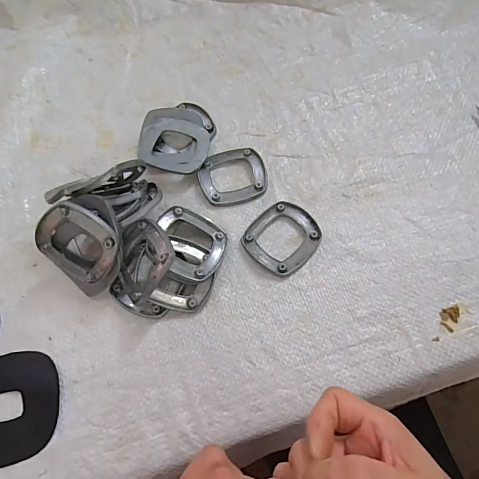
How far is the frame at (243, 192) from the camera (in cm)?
36.0
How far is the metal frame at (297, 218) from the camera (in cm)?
33.2
